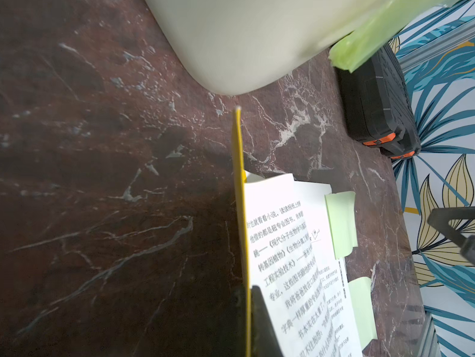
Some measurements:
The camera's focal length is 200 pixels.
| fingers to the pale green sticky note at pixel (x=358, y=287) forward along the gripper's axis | 14.7 cm |
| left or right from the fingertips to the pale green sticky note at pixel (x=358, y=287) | right |
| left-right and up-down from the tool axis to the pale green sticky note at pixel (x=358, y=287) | 17.8 cm right, then 19.5 cm down |
